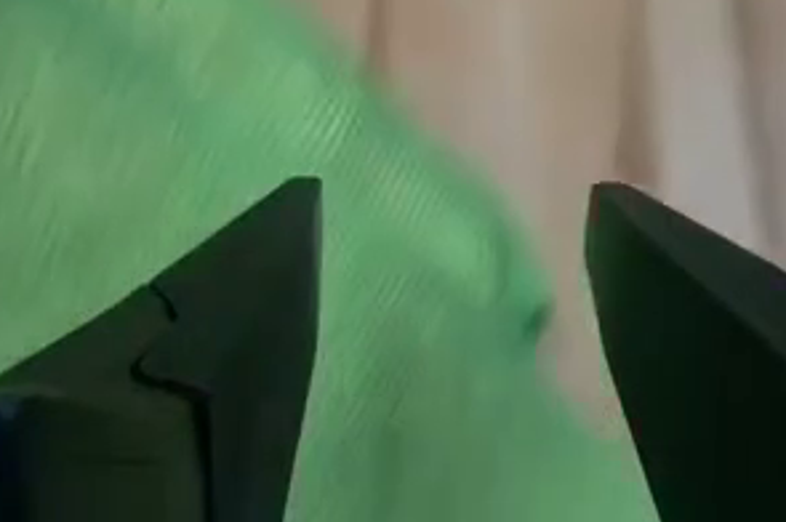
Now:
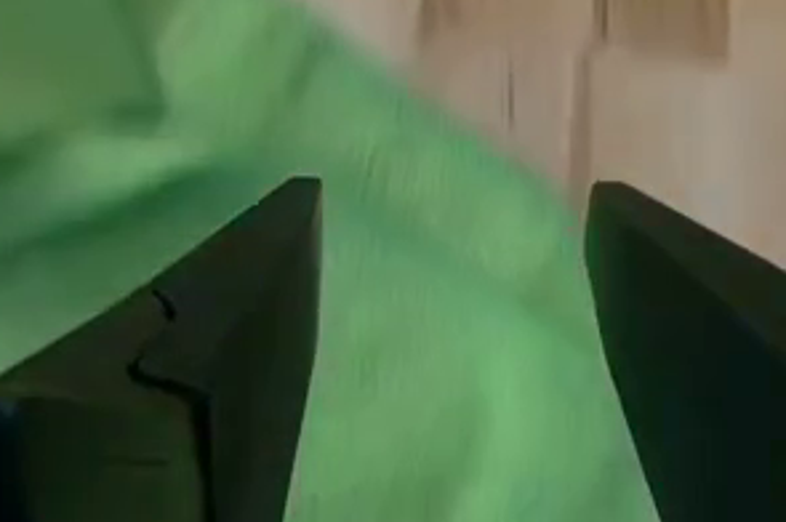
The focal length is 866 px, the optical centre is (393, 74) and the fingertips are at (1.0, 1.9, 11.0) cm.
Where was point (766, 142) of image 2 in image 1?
[554, 62]
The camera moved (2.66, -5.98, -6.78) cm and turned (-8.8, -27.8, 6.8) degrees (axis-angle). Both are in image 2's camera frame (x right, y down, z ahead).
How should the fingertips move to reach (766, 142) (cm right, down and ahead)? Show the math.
In image 1: (554, 62)
Lens distortion: small
Without the rotation = (554, 62) rotated by (8.8, 27.8, -6.8) degrees = (1073, -150)
Disparity in x = 1073 − 766 = 307 px
Pixels from centre = 1073 − 393 = 680 px
Depth = (focal length × move right − pixels from centre × move ahead) ÷ disparity = (866 × 2.66 − 680 × (-6.78)) ÷ 307 = (2303.56 − (-4610.4)) ÷ 307 = 6913.96 ÷ 307 = 22.5 cm
Right of the camera = (x − centre x) × depth ÷ focal length = (766 − 393) × 22.5 ÷ 866 = 9.7 cm
Down from the camera = (y − centre y) × depth ÷ focal length = (142 − 74) × 22.5 ÷ 866 = 1.8 cm
From the fingertips = (right, down, depth) − fingertips = (9.7, 1.8, 22.5) − (1.0, 1.9, 11.0) = (8.7, -0.1, 11.5) cm
Between the fingers? no
